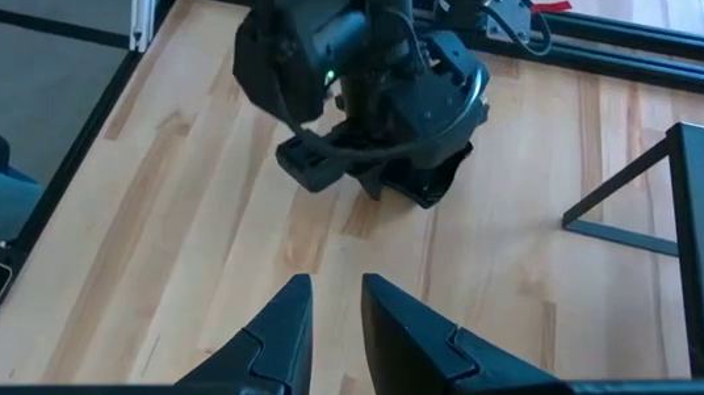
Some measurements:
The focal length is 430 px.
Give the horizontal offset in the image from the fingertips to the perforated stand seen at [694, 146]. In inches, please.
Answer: Around 9.8 in right.
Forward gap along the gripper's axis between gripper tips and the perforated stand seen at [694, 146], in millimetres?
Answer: Roughly 187 mm ahead of the tips.
